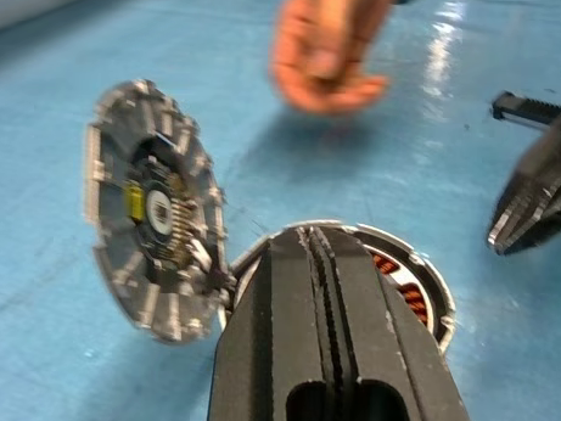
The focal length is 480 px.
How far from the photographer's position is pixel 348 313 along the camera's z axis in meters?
0.072

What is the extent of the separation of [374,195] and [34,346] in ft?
0.684

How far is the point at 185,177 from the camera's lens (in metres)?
0.179

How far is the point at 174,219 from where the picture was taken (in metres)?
0.173

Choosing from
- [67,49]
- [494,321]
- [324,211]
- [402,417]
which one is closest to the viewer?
[402,417]

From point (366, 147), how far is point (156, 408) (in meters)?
0.232

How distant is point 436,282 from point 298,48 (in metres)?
0.166

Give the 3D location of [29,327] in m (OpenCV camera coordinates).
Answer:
(-0.121, 0.057, 0.228)

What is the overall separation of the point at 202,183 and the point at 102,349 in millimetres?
95

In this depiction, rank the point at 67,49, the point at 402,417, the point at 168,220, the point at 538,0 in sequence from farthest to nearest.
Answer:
the point at 538,0, the point at 67,49, the point at 168,220, the point at 402,417

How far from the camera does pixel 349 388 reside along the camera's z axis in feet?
0.212

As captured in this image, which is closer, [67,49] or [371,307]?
[371,307]

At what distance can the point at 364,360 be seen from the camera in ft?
0.214

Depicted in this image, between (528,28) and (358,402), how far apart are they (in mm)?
606

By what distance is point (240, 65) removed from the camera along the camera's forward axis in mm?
478

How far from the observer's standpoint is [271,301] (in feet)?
0.239

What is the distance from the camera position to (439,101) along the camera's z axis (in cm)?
40.9

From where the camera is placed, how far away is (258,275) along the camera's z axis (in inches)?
3.22

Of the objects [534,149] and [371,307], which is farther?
[534,149]

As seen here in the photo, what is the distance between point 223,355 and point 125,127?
0.097 metres

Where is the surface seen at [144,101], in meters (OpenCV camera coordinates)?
(-0.044, -0.035, 0.153)

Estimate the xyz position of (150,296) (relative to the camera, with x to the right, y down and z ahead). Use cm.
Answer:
(-4.1, 2.7, 15.2)
